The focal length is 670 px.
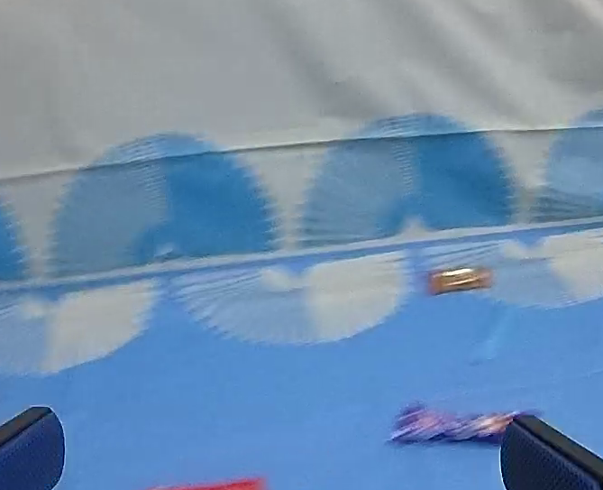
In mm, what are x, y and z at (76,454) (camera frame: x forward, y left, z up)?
(567, 204, -189)

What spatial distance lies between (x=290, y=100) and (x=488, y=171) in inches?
10.18

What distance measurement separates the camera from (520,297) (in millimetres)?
742

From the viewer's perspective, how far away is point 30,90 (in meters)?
0.710

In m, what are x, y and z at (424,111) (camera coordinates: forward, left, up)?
(0.785, -0.147, 0.159)

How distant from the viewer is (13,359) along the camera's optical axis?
0.695 metres

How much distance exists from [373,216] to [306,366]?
23.2 cm

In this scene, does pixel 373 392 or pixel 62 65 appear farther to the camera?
pixel 62 65

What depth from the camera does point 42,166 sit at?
28.86 inches

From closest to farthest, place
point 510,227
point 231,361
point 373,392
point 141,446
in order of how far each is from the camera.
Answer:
1. point 141,446
2. point 373,392
3. point 231,361
4. point 510,227

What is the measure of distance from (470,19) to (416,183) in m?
0.213

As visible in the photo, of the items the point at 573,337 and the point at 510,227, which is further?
the point at 510,227

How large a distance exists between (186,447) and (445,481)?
226mm

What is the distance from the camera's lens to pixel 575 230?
2.742ft

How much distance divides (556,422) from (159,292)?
1.510 feet

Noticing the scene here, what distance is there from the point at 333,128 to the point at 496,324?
289mm

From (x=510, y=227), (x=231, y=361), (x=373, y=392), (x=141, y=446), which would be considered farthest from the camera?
(x=510, y=227)

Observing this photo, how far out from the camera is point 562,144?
2.688 ft

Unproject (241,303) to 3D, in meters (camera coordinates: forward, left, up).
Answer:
(0.759, 0.068, -0.066)

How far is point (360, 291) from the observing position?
0.772 metres

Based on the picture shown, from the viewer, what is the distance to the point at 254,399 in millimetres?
623

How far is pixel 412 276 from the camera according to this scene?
2.595 feet

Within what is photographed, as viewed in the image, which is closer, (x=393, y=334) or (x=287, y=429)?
(x=287, y=429)
